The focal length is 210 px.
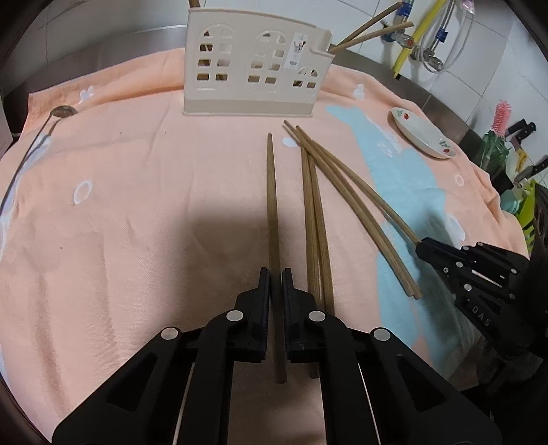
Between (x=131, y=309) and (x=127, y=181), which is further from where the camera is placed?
(x=127, y=181)

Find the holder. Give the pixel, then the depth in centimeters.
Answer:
[257, 65], 19.8 centimeters

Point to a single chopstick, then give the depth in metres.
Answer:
(272, 205), 0.172 metres

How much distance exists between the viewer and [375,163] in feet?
0.85

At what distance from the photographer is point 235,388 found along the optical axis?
0.09m

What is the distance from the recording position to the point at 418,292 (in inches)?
5.97

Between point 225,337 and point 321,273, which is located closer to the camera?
point 225,337

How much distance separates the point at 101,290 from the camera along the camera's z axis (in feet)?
0.32

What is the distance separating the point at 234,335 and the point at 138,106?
0.31 metres

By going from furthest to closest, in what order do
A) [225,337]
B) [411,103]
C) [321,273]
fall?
1. [411,103]
2. [321,273]
3. [225,337]

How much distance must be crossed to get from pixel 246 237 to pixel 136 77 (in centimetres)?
32.0

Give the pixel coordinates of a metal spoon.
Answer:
(63, 110)

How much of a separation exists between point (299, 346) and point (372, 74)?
52.6cm

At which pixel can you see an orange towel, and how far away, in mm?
(120,212), 134 mm

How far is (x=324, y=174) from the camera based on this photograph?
213mm

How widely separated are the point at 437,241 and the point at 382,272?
0.218 feet

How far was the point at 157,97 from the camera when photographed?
0.793 ft

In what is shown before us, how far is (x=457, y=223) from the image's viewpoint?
0.781ft

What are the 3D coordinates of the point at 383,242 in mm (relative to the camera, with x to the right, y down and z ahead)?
(97, 20, 174)

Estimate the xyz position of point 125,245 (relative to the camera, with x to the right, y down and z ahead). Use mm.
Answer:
(-107, 17, 122)

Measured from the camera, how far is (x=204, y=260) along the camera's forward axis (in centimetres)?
13.3
